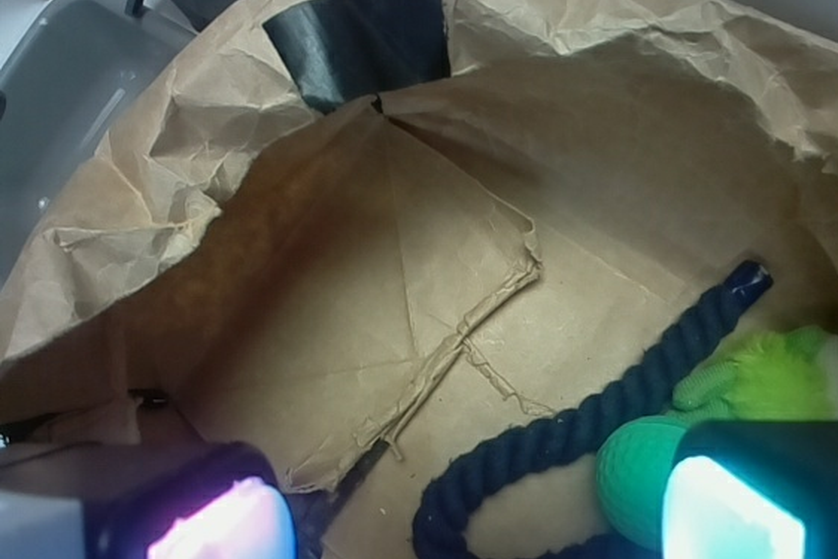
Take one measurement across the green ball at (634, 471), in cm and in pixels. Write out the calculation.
True span ~ 3.6 cm
Edge pixels: (621, 533), (647, 417)
Span in pixels = sqrt((647 - 621)**2 + (533 - 417)**2) = 119 px
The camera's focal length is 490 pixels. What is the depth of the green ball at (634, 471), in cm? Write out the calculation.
Depth = focal length * true span / span in pixels = 490 * 3.6 / 119 = 14.8 cm
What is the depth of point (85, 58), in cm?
30.8
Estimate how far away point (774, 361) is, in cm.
15.5
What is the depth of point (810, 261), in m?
0.16
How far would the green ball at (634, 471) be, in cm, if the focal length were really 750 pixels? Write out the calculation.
Depth = focal length * true span / span in pixels = 750 * 3.6 / 119 = 22.7 cm
